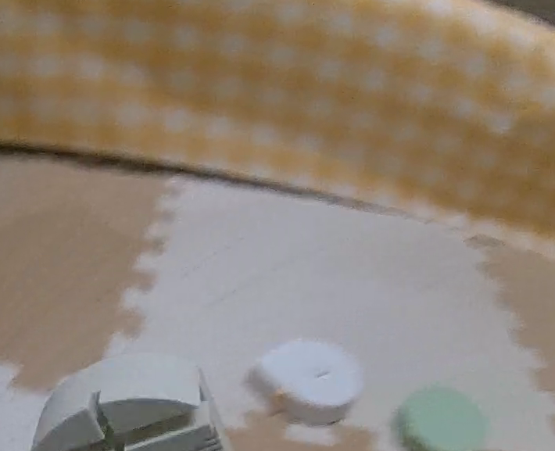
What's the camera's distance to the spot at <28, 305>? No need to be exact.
0.32 m
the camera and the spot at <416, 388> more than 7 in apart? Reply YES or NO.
YES
